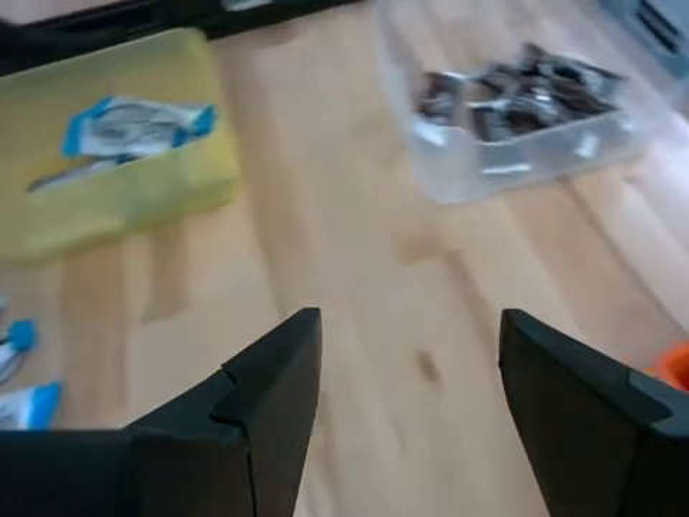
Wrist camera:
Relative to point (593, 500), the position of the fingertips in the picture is higher.
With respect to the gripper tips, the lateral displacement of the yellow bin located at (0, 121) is 29.5 cm to the left.
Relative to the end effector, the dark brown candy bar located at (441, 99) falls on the right.
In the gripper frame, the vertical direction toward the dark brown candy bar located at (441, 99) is up.
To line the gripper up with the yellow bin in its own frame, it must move 2.9 cm up.
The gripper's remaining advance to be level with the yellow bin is 26.5 cm.
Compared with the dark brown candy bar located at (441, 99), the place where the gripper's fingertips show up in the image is lower.
